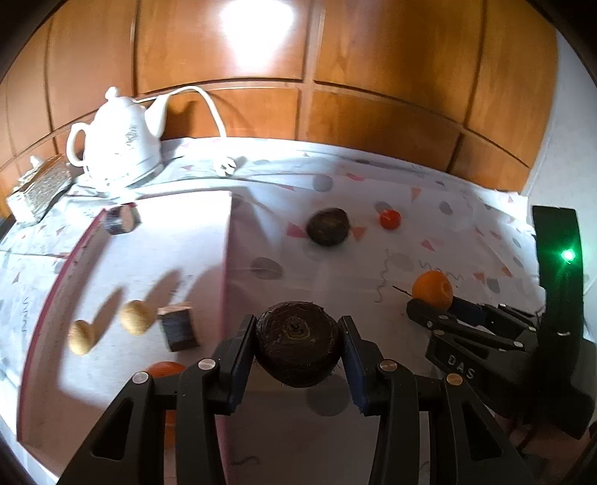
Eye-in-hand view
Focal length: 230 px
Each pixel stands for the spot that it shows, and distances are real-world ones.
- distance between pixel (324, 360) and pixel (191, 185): 296 millimeters
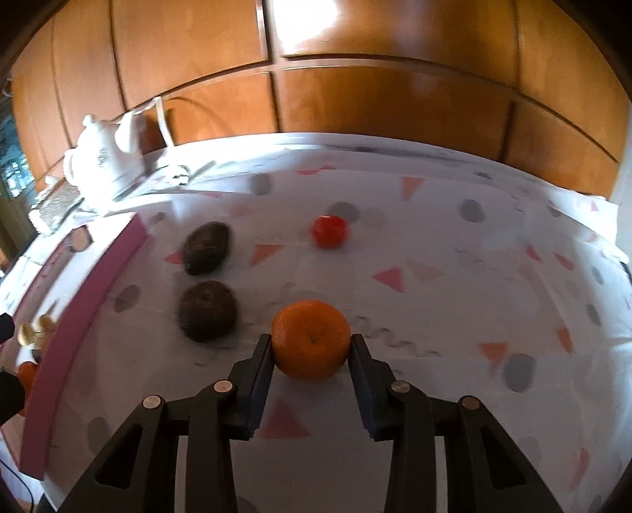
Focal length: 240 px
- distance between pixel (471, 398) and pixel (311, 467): 80 millimeters
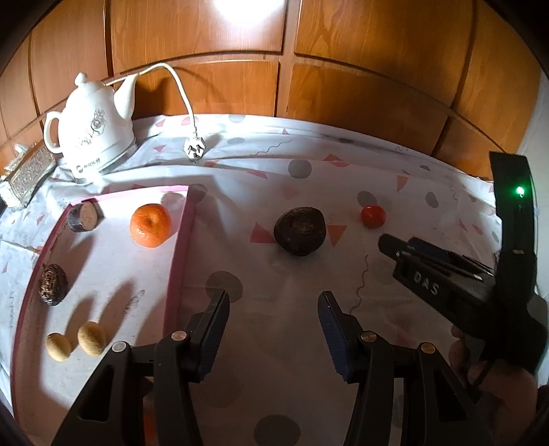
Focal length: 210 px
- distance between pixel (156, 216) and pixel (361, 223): 217 millimeters
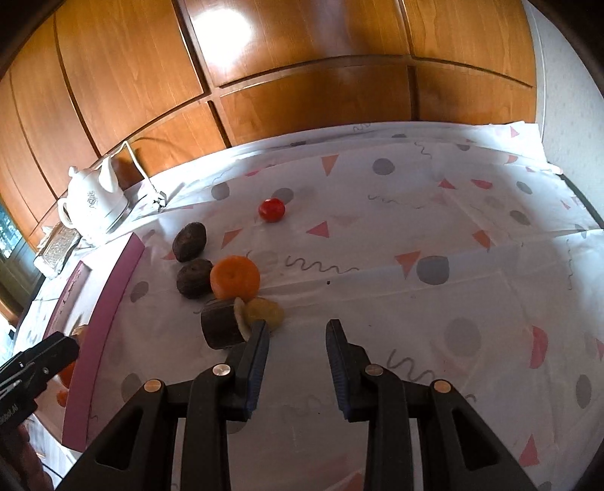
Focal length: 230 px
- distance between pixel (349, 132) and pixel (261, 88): 185 millimeters
